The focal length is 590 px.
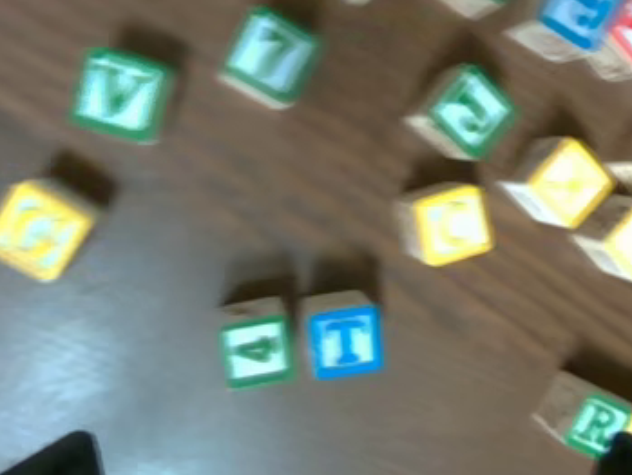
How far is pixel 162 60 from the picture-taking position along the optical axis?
0.856 ft

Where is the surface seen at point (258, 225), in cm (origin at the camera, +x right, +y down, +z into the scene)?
(-2.7, -0.5, 27.6)

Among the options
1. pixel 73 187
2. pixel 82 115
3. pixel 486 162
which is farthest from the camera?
pixel 486 162

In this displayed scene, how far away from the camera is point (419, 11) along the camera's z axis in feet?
0.894

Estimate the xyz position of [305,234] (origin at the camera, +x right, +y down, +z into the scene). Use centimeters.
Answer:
(-0.5, -0.1, 28.0)

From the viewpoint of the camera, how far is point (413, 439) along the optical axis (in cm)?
30.3

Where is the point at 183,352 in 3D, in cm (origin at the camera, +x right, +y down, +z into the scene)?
(-6.2, 5.5, 28.0)

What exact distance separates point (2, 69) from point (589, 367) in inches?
12.55

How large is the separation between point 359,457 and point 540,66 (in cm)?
21.7

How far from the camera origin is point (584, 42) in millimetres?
254

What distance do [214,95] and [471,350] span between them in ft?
0.585

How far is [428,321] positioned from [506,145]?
9.5 cm

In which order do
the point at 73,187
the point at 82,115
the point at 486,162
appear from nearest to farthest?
1. the point at 82,115
2. the point at 73,187
3. the point at 486,162

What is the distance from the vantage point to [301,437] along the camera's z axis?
0.967 feet

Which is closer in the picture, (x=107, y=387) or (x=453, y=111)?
(x=453, y=111)

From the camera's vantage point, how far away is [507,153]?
0.288 metres

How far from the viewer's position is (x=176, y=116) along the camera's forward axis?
10.42 inches

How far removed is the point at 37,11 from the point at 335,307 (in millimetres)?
176

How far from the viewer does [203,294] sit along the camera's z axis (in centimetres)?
27.8

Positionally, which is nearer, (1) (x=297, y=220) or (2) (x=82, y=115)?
(2) (x=82, y=115)

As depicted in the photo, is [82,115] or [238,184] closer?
[82,115]

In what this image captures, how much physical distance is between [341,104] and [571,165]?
108mm

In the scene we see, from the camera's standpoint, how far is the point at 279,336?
0.836 feet
